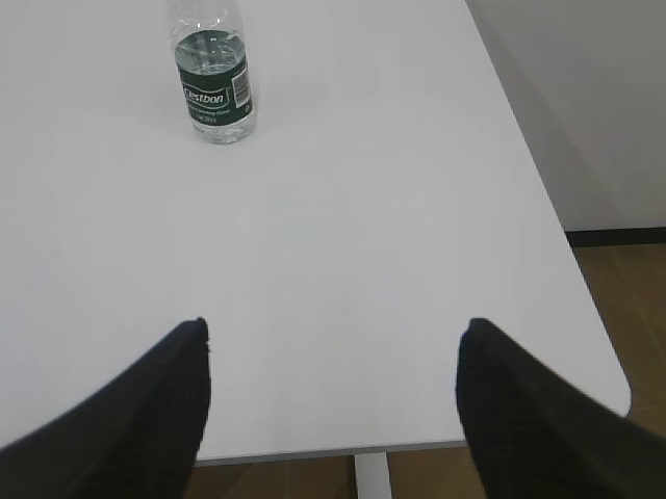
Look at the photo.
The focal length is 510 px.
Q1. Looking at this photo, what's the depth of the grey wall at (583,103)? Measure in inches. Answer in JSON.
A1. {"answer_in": 34.5}

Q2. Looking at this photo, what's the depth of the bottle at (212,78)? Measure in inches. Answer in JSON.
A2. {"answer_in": 15.6}

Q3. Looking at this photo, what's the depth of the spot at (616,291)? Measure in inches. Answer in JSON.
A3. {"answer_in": 46.7}

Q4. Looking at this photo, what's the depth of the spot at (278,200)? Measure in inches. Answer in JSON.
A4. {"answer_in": 16.5}

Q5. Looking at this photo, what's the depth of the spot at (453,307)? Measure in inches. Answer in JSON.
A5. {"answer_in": 14.3}

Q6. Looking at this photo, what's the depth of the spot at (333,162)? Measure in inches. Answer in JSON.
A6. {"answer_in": 17.6}

